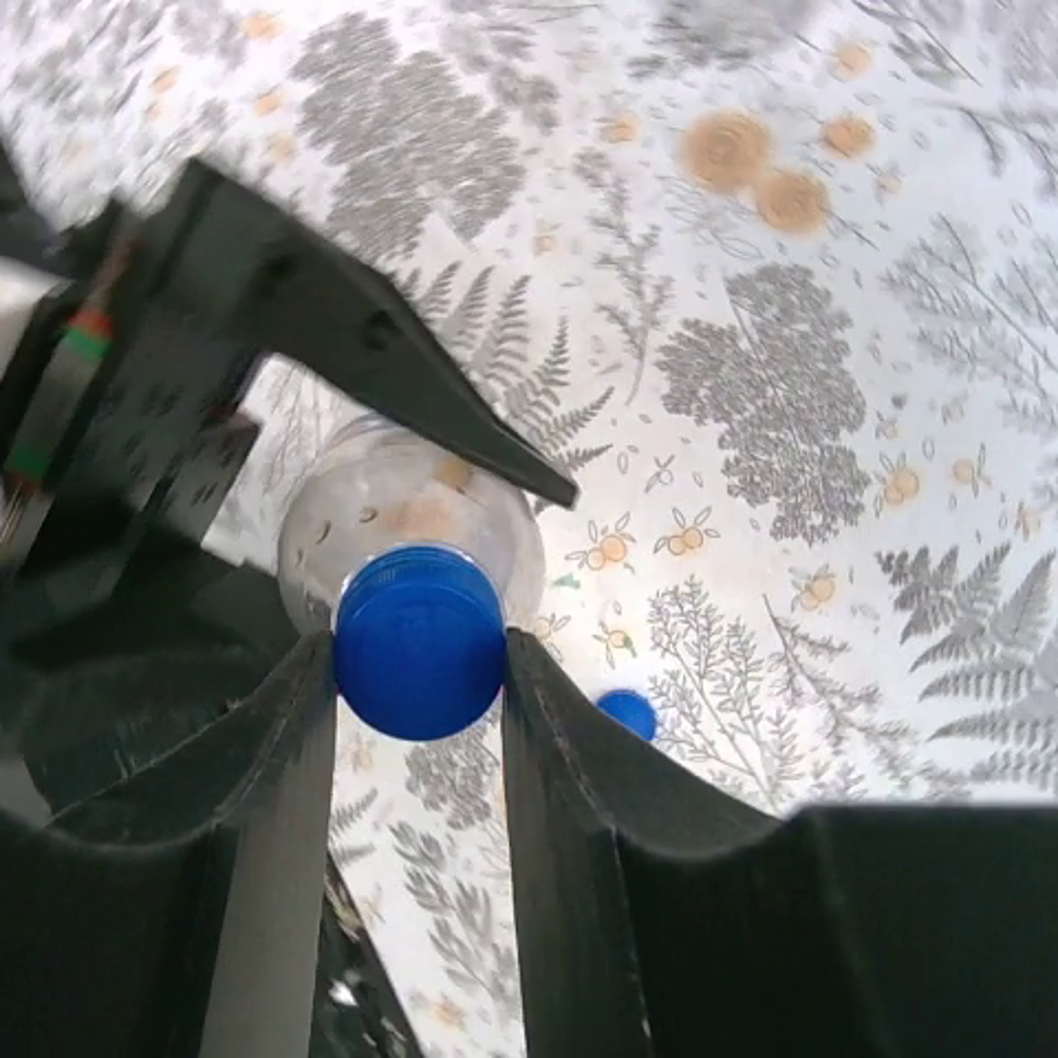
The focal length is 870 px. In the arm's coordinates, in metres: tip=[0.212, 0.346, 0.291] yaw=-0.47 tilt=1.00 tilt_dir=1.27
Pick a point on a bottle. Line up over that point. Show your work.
Bottle: pixel (408, 549)
Spot straight below the gripper: (422, 650)
Offset right in the image ≈ -0.003 m
Offset up in the image ≈ 0.017 m
Image right, in the arm's axes = (cos(yaw), sin(yaw)) = (cos(-0.47), sin(-0.47)) = (0.892, -0.453)
Image up, in the arm's axes = (-sin(yaw), cos(yaw)) = (0.453, 0.892)
Move = offset right × image right + offset up × image up = -0.003 × (0.892, -0.453) + 0.017 × (0.453, 0.892) = (0.005, 0.017) m
Goal = tip + move = (0.212, 0.346) + (0.005, 0.017) = (0.217, 0.363) m
Distance to move = √(0.005² + 0.017²) = 0.018 m
Already lined up (within 0.02 m)? 0.018 < 0.02, so yes
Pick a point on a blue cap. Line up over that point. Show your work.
Blue cap: pixel (422, 640)
Spot straight below the gripper: (422, 650)
Offset right in the image ≈ 0.001 m
Offset up in the image ≈ 0.002 m
Image right, in the arm's axes = (cos(yaw), sin(yaw)) = (cos(-0.47), sin(-0.47)) = (0.892, -0.453)
Image up, in the arm's axes = (-sin(yaw), cos(yaw)) = (0.453, 0.892)
Move = offset right × image right + offset up × image up = 0.001 × (0.892, -0.453) + 0.002 × (0.453, 0.892) = (0.002, 0.001) m
Goal = tip + move = (0.212, 0.346) + (0.002, 0.001) = (0.214, 0.347) m
Distance to move = √(0.002² + 0.001²) = 0.002 m
Already lined up (within 0.02 m)? 0.002 < 0.02, so yes
